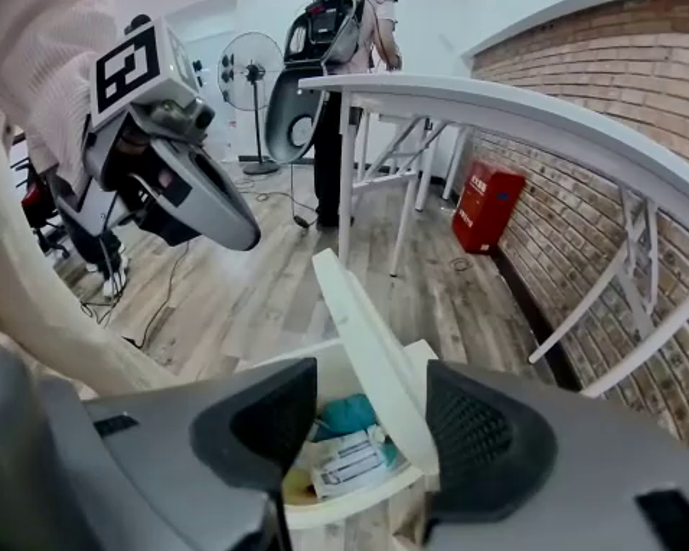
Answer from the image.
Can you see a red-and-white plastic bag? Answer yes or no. no
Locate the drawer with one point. No drawer in view, so I can't say.
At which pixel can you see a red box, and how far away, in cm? (x=490, y=204), 99.7 cm
